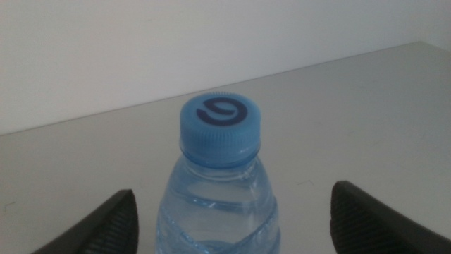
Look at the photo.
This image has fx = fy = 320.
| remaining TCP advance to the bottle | 4.7 inches. |
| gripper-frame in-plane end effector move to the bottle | Left by 0.1 inches / down by 4.2 inches. |
